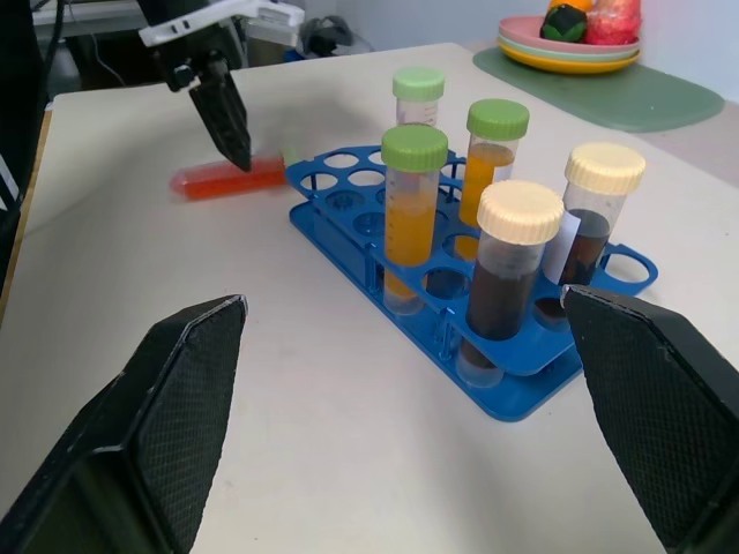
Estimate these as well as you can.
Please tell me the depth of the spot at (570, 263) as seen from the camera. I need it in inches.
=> 9.7
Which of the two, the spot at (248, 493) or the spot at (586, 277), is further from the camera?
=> spot at (586, 277)
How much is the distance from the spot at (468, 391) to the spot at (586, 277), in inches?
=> 3.6
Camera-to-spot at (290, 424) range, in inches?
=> 9.4
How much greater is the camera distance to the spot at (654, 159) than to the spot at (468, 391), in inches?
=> 8.0
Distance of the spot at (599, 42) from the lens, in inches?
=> 24.9
